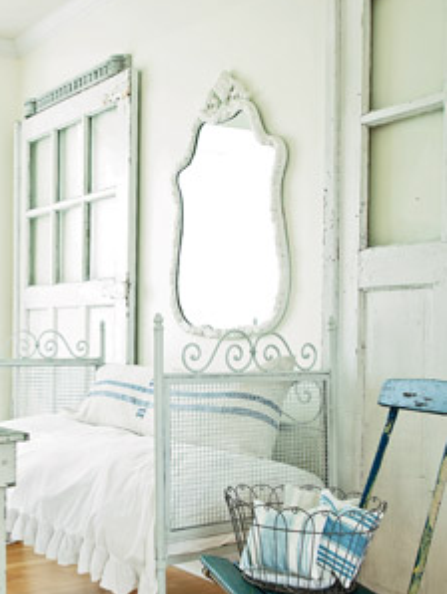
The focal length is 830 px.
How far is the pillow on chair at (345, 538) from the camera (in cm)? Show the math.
Opposite edges: (364, 507), (340, 587)
True size ≈ 20.6 cm
Apparent size = sqrt((364 - 340)^2 + (587 - 507)^2) = 84 px
Distance from the camera = focal length * true size / apparent size = 830 * 20.6 / 84 = 203.5 cm
